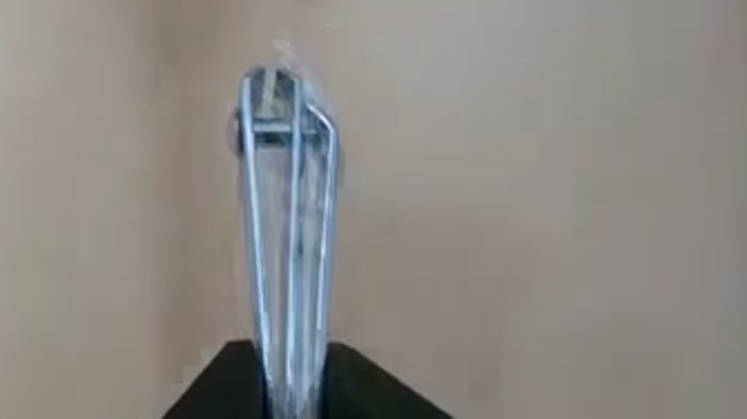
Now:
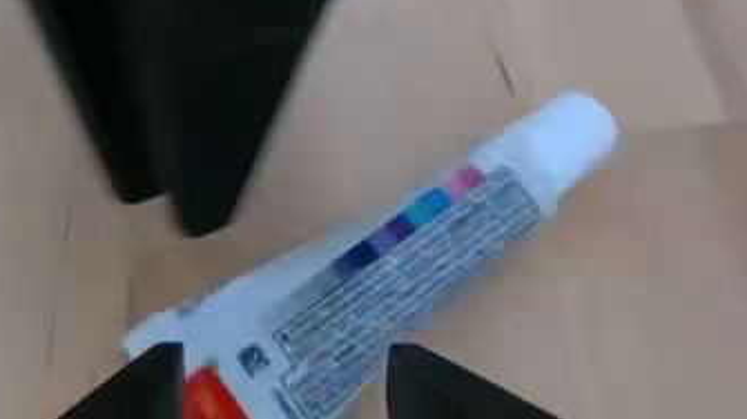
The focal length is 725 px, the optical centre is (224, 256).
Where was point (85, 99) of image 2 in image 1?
moved
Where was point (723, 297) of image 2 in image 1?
out of view
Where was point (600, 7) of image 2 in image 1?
out of view
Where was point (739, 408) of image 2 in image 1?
out of view
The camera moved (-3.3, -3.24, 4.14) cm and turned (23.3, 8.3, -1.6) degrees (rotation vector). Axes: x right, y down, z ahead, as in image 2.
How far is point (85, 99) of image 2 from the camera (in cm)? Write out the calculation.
In image 1: it moved, so can't triangulate
Estimated depth ~ 13.2 cm
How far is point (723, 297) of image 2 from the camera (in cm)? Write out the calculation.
In image 1: out of view, so can't triangulate
Estimated depth ~ 14.2 cm
